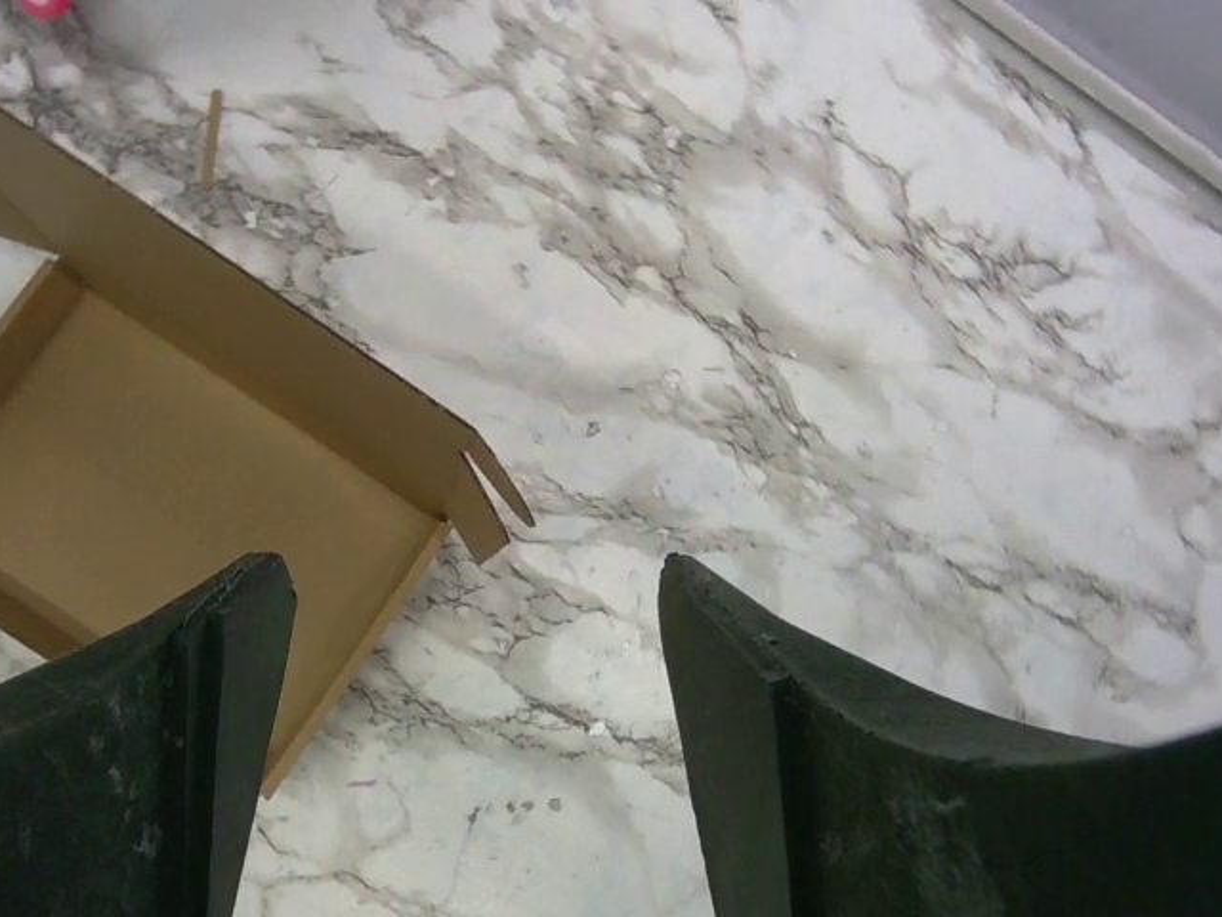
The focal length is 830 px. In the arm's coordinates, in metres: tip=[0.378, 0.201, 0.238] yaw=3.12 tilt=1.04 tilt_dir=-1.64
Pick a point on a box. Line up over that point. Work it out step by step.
Box: pixel (146, 459)
Going straight down, the gripper lands at: (454, 587)
Gap right in the image ≈ -0.135 m
Gap up in the image ≈ 0.057 m
Image right, in the arm's axes = (cos(yaw), sin(yaw)) = (cos(3.12), sin(3.12)) = (-1.000, 0.022)
Image up, in the arm's axes = (-sin(yaw), cos(yaw)) = (-0.022, -1.000)
Move = gap right × image right + gap up × image up = -0.135 × (-1.000, 0.022) + 0.057 × (-0.022, -1.000) = (0.134, -0.060) m
Goal = tip + move = (0.378, 0.201) + (0.134, -0.060) = (0.512, 0.141) m
Distance to move = √(0.134² + (-0.060)²) = 0.147 m
Already lined up (within 0.02 m)? 0.147 ≥ 0.02, so no
